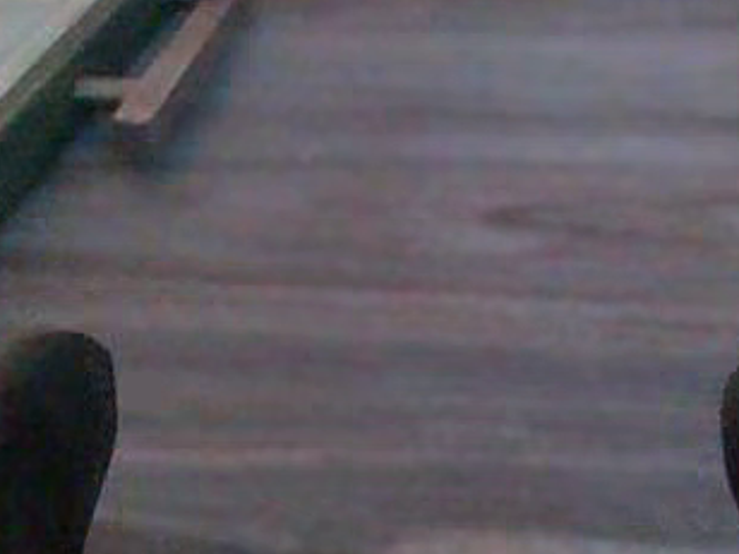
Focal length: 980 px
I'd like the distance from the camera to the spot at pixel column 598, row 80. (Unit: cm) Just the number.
33.5
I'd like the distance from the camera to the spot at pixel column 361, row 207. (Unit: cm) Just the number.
26.0
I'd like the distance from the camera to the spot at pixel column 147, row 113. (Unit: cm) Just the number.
26.8
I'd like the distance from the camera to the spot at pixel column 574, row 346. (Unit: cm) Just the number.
21.5
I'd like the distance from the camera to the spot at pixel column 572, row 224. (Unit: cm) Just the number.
25.7
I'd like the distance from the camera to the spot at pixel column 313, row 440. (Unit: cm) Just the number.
18.8
